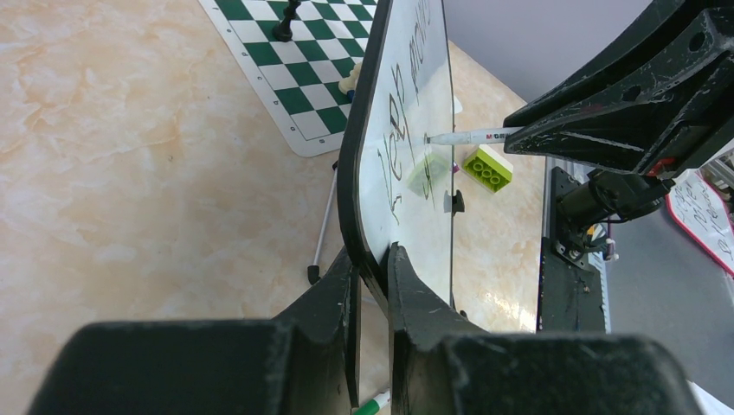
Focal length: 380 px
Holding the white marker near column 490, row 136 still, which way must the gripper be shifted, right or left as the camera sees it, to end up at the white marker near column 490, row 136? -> right
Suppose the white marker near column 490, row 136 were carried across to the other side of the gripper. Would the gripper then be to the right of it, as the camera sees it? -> yes
